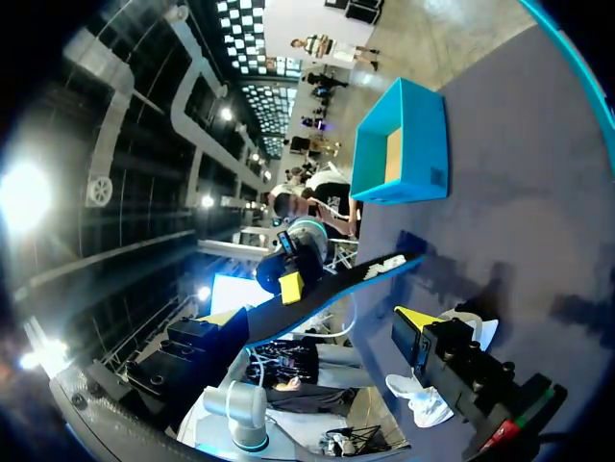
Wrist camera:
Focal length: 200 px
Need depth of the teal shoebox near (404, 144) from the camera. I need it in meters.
0.373 m
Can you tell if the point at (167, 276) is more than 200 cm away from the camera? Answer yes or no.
Yes
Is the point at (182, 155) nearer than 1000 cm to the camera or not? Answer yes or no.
Yes
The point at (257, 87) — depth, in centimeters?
582.6 cm
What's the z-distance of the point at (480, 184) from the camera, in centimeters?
30.1 cm
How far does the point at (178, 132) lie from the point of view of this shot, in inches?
163.8 in
